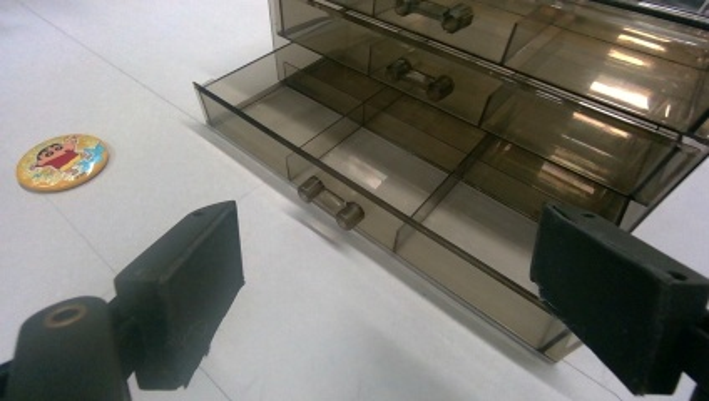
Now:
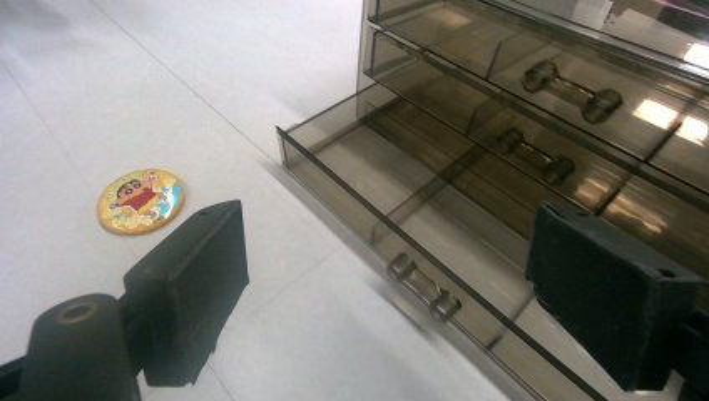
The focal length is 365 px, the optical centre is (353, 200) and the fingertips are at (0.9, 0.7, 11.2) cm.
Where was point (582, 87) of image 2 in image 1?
[441, 5]
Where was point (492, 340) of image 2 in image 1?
[394, 240]
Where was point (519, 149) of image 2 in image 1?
[407, 75]
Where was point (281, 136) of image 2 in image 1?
[199, 91]
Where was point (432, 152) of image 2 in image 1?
[344, 99]
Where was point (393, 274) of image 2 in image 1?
[303, 195]
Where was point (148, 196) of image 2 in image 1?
[70, 156]
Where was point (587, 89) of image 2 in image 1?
[445, 6]
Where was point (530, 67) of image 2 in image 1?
out of view
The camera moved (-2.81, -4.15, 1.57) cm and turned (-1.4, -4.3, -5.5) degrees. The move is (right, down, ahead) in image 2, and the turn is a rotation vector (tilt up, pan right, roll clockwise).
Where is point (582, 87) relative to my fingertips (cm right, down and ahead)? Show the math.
Same point in image 1: (441, 5)
Lens distortion: small
Without the rotation = (441, 5) rotated by (1.4, 4.3, 5.5) degrees = (492, 0)
Shift in x = 492 - 582 = -90 px
Pixels from centre = 492 - 353 = 139 px
Depth = (focal length * move right - pixels from centre * move ahead) / shift = (365 * (-2.81) - 139 * 1.57) / (-90) = (-1025.65 - 218.23) / (-90) = -1243.88 / (-90) = 13.8 cm
Right of the camera = (x - centre x) * depth / focal length = (582 - 353) * 13.8 / 365 = 8.7 cm
Down from the camera = (y - centre y) * depth / focal length = (87 - 200) * 13.8 / 365 = -4.3 cm
From the fingertips = (right, down, depth) - fingertips = (8.7, -4.3, 13.8) - (0.9, 0.7, 11.2) = (7.8, -5.0, 2.6) cm
Is that point where the fingertips would close? no
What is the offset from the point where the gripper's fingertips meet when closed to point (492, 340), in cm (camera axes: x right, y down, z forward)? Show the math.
Same point in image 1: (394, 240)
Lens distortion: small
Without the rotation = (394, 240) rotated by (1.4, 4.3, 5.5) degrees = (418, 236)
Shift in y = 236 - 340 = -104 px
Pixels from centre = 236 - 200 = 36 px
Depth = (focal length * move down - pixels from centre * move ahead) / shift = (365 * (-4.15) - 36 * 1.57) / (-104) = (-1514.75 - 56.52) / (-104) = -1571.27 / (-104) = 15.1 cm
Right of the camera = (x - centre x) * depth / focal length = (492 - 353) * 15.1 / 365 = 5.8 cm
Down from the camera = (y - centre y) * depth / focal length = (340 - 200) * 15.1 / 365 = 5.8 cm
From the fingertips = (right, down, depth) - fingertips = (5.8, 5.8, 15.1) - (0.9, 0.7, 11.2) = (4.9, 5.1, 3.9) cm
Is that point where the fingertips would close? no
